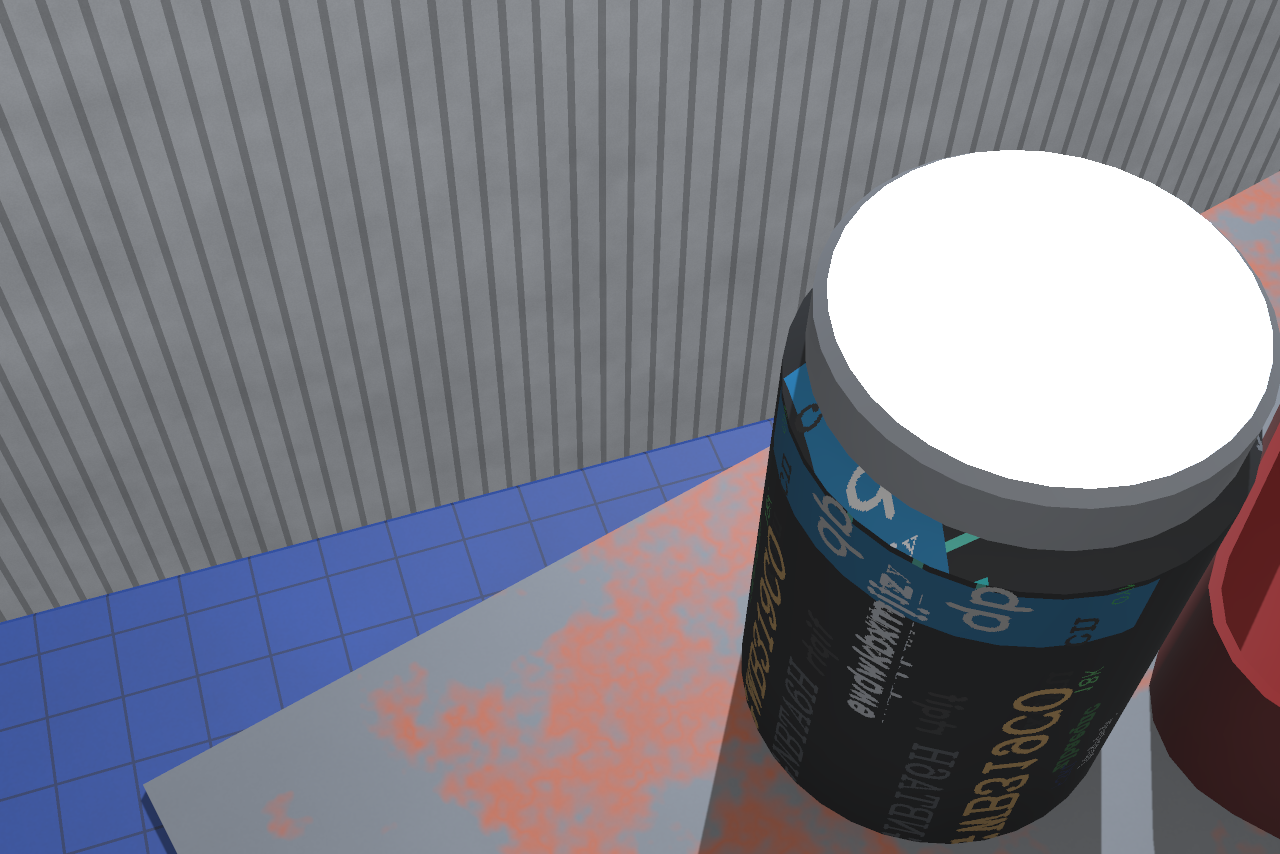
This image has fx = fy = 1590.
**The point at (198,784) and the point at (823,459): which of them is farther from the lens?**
The point at (198,784) is further away.

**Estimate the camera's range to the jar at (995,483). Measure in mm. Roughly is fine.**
I'd say 220 mm.

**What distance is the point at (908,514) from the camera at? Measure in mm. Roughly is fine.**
Roughly 235 mm.

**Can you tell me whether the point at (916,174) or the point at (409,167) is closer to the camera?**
That's the point at (916,174).

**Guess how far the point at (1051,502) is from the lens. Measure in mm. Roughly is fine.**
It's roughly 219 mm from the lens.

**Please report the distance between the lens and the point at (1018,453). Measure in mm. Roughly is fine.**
It's 222 mm away.

